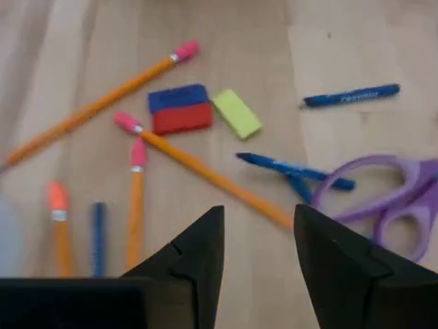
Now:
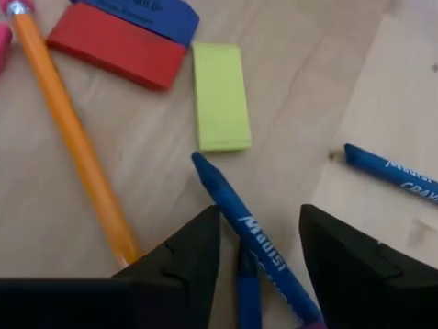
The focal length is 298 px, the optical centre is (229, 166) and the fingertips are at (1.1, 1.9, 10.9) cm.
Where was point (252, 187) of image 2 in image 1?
[273, 142]
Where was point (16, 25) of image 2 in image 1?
[142, 136]
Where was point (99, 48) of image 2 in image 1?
[177, 123]
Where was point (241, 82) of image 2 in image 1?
[241, 101]
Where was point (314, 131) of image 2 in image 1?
[286, 102]
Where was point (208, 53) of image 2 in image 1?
[220, 98]
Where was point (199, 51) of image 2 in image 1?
[216, 100]
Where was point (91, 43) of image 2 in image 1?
[173, 124]
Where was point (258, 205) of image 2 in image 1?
[280, 149]
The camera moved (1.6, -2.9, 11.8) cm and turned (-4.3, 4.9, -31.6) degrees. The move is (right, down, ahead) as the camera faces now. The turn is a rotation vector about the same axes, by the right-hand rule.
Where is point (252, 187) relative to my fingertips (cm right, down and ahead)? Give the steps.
In image 1: (273, 142)
Lens distortion: small
Without the rotation = (273, 142) rotated by (4.3, -4.9, 31.6) degrees = (261, 141)
Shift in y = 141 - 187 = -46 px
Pixels from centre = 141 - 166 = -25 px
Depth = (focal length × move down - pixels from centre × move ahead) / shift = (298 × (-2.9) - (-25) × 11.8) / (-46) = (-864.2 - (-295)) / (-46) = -569.2 / (-46) = 12.4 cm
Right of the camera = (x - centre x) × depth / focal length = (252 - 229) × 12.4 / 298 = 1.0 cm
Down from the camera = (y - centre y) × depth / focal length = (187 - 166) × 12.4 / 298 = 0.9 cm
From the fingertips = (right, down, depth) - fingertips = (1.0, 0.9, 12.4) - (1.1, 1.9, 10.9) = (-0.1, -1.0, 1.5) cm
Would the fingertips close on that exact spot? no
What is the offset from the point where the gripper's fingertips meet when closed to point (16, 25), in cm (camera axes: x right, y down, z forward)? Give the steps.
In image 1: (142, 136)
Lens distortion: small
Without the rotation = (142, 136) rotated by (4.3, -4.9, 31.6) degrees = (150, 63)
Shift in x = 150 - 16 = 134 px
Pixels from centre = 150 - 229 = -79 px
Depth = (focal length × move right - pixels from centre × move ahead) / shift = (298 × 1.6 - (-79) × 11.8) / 134 = (476.8 - (-932.2)) / 134 = 1409 / 134 = 10.5 cm
Right of the camera = (x - centre x) × depth / focal length = (16 - 229) × 10.5 / 298 = -7.5 cm
Down from the camera = (y - centre y) × depth / focal length = (25 - 166) × 10.5 / 298 = -5.0 cm
From the fingertips = (right, down, depth) - fingertips = (-7.5, -5.0, 10.5) - (1.1, 1.9, 10.9) = (-8.6, -6.9, -0.4) cm
Would the fingertips close on that exact spot? no
